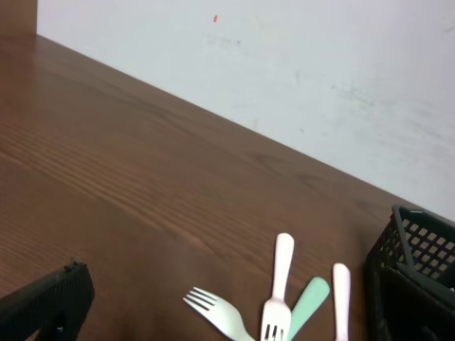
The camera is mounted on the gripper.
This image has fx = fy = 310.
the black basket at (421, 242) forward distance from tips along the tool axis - 23 cm
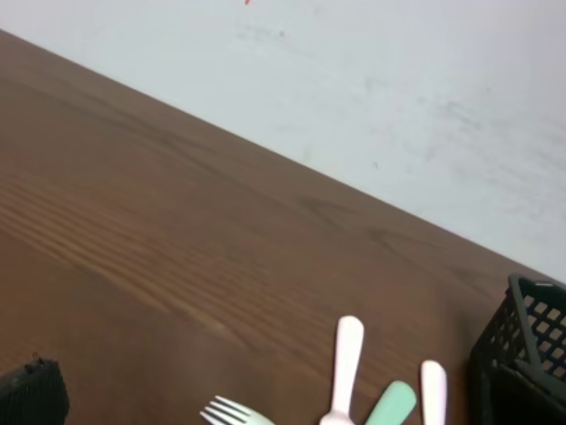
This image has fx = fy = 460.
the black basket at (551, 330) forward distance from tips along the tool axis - 23 cm
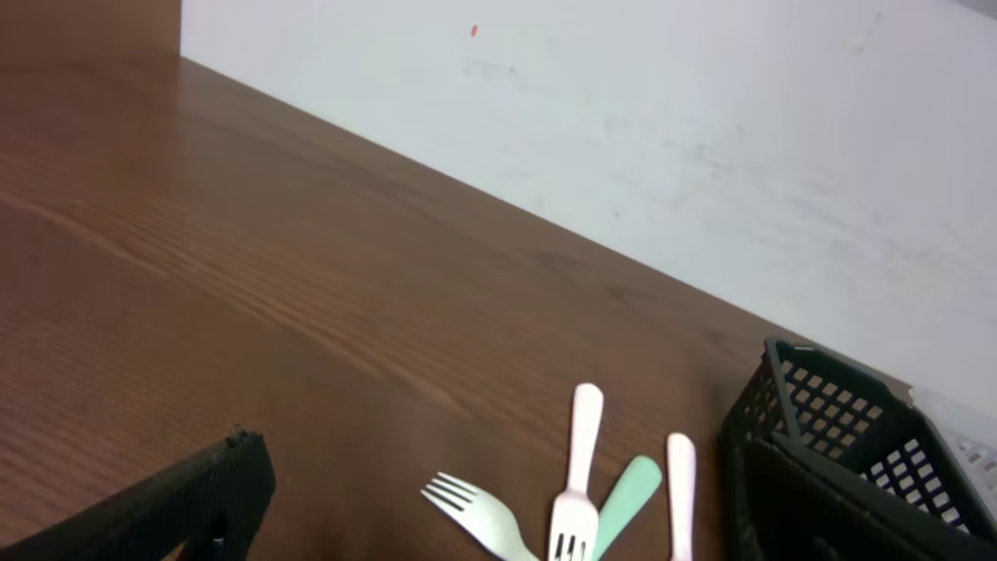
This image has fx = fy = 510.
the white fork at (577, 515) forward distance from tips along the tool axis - 14 cm
